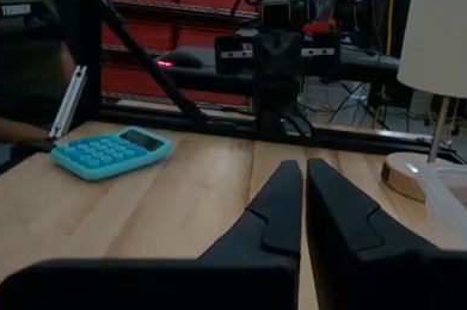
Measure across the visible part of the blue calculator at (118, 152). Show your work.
True size ≈ 16.0 cm
Opposite edges: (62, 166), (169, 140)
Size in the image = √((169 - 62)² + (166 - 140)²) = 110 px
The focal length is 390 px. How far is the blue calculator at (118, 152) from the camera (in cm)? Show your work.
Depth = focal length × true size / size in the image = 390 × 16.0 / 110 = 56.7 cm
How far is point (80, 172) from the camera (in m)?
0.512
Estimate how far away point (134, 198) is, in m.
0.488
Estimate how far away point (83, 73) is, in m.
0.729
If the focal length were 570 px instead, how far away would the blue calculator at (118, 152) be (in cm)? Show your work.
Depth = focal length × true size / size in the image = 570 × 16.0 / 110 = 82.9 cm
